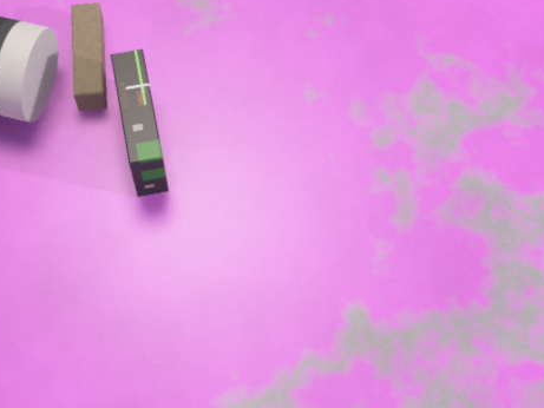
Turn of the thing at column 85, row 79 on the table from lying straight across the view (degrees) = 84
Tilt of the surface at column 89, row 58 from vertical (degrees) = 90
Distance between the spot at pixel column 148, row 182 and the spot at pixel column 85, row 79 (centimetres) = 6.9
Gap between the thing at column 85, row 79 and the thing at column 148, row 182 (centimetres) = 0.7
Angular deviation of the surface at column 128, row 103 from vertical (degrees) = 90
